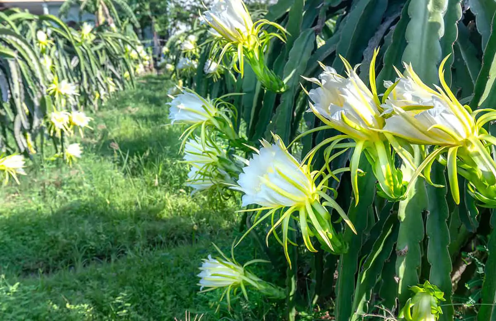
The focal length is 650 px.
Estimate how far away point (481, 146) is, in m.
1.00
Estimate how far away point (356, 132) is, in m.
1.06
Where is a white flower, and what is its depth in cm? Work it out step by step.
Position in the image: (424, 114)
Endpoints: (387, 96), (470, 136)
Size in the image = √((470 − 387)² + (136 − 96)²) = 92 px
Physical size ≈ 14.0 cm
Distance from the camera = focal length × physical size ÷ size in the image = 650 × 14.0 ÷ 92 = 98.9 cm
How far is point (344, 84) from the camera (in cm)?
105.1
